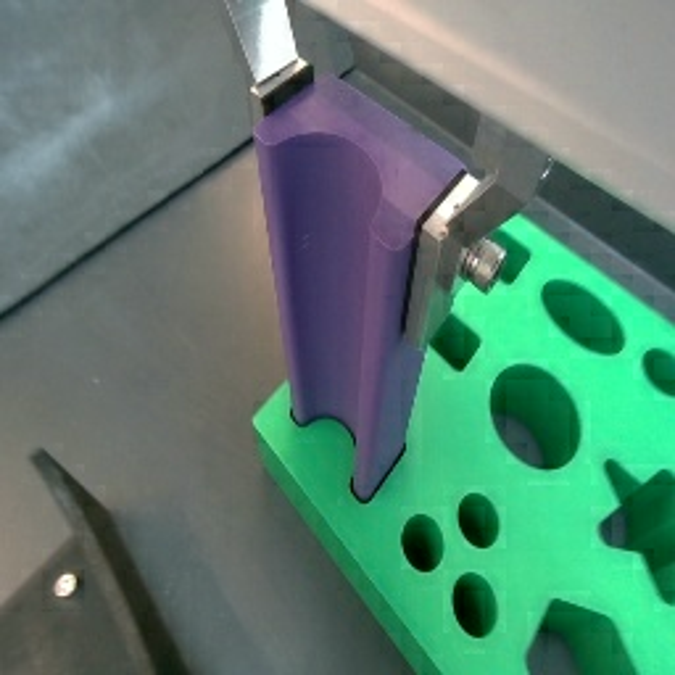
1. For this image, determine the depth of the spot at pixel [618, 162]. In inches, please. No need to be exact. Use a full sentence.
The spot at pixel [618, 162] is at a depth of 3 inches.
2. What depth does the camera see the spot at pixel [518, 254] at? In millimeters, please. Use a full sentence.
The spot at pixel [518, 254] is at a depth of 305 millimeters.
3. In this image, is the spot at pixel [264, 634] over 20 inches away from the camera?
nope
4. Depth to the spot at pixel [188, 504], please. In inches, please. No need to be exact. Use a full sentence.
From where the picture was taken, the spot at pixel [188, 504] is about 10 inches away.
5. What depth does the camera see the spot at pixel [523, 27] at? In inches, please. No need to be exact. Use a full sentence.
Measured from the camera, the spot at pixel [523, 27] is 3 inches away.
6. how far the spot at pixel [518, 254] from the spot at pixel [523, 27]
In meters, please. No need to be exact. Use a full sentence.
Measured point to point, the spot at pixel [518, 254] and the spot at pixel [523, 27] are 0.26 meters apart.
